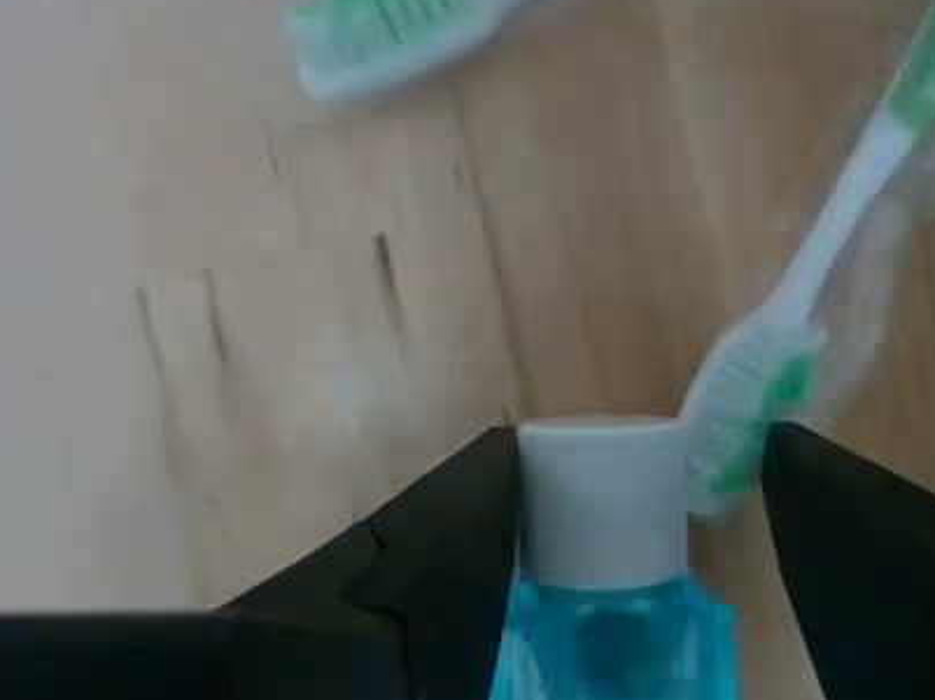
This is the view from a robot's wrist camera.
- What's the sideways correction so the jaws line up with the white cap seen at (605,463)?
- Left by 7mm.
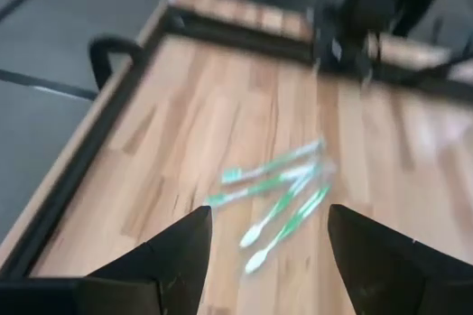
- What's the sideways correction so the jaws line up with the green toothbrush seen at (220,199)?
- Left by 48mm.
